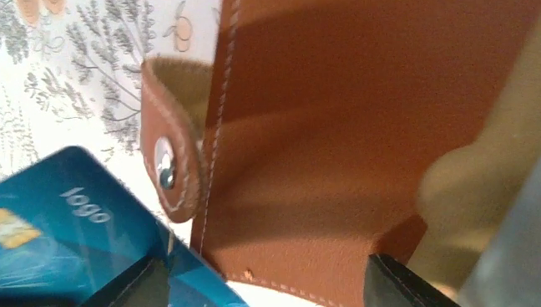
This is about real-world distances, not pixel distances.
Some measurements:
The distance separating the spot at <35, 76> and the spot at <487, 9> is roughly 27 centimeters.
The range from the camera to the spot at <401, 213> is 9 centimeters.
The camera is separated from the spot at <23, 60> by 25 centimeters.
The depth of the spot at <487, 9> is 7 centimeters.
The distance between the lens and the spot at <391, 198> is 9 centimeters.
